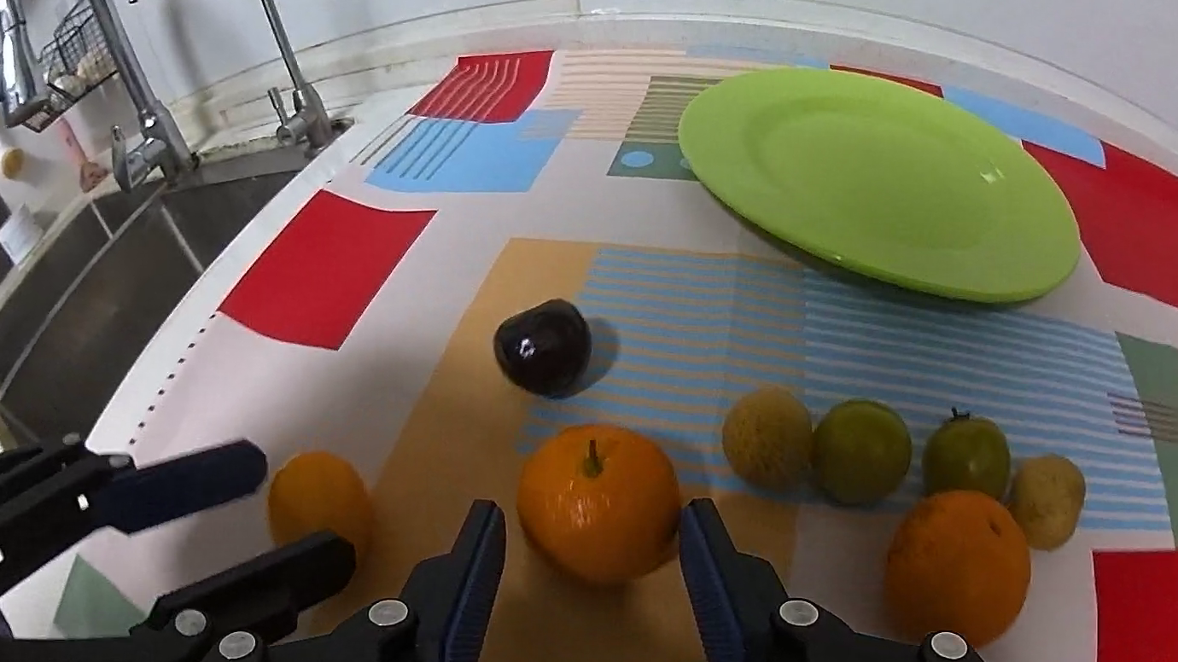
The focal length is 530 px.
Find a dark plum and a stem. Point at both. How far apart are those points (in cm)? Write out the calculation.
Dark plum: at (542, 345), depth ≈ 15.6 cm
Stem: at (594, 467), depth ≈ 11.4 cm
Offset across the image ≈ 3.3 cm
Depth offset = 15.6 - 11.4 = 4.2 cm
Total distance = √(offset across the image² + depth offset²) = √(3.3² + 4.2²) = 5.3 cm
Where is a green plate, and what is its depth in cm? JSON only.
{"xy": [875, 187], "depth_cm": 21.9}
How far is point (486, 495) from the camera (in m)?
0.151
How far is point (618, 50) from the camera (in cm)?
33.5
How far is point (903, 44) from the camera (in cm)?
27.1
